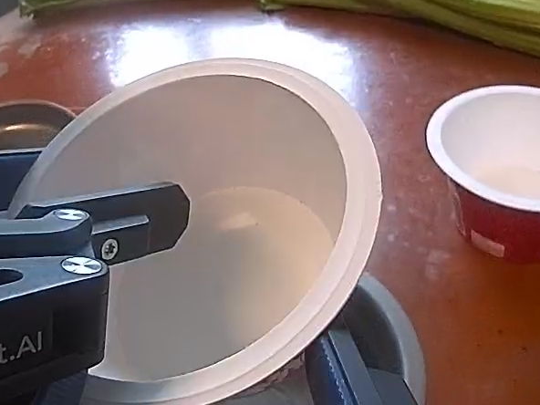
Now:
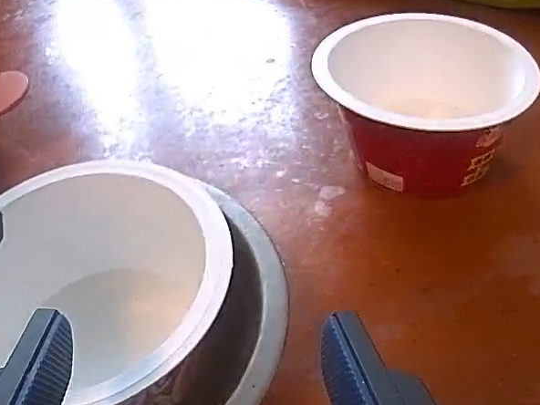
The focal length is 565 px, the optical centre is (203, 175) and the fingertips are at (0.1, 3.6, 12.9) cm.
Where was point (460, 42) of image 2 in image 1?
out of view
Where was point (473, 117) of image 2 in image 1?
out of view
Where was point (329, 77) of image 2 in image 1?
[443, 153]
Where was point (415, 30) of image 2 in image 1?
[513, 105]
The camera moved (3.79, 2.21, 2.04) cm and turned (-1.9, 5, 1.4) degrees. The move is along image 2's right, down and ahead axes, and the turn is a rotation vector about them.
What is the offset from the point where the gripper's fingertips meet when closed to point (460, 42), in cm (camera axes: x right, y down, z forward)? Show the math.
In image 1: out of view, so can't triangulate
Estimated depth ~ 26.9 cm
Right of the camera ~ 13.5 cm
Down from the camera ~ -7.0 cm
Offset = (right, down, depth) - fingertips = (13.5, -7.0, 26.9) - (0.1, 3.6, 12.9) = (13.4, -10.6, 14.0) cm
Between the fingers? no
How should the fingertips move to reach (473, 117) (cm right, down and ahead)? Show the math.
In image 1: out of view, so can't triangulate
Estimated depth ~ 20.4 cm
Right of the camera ~ 10.7 cm
Down from the camera ~ -2.3 cm
Offset = (right, down, depth) - fingertips = (10.7, -2.3, 20.4) - (0.1, 3.6, 12.9) = (10.6, -5.9, 7.5) cm
Between the fingers? no
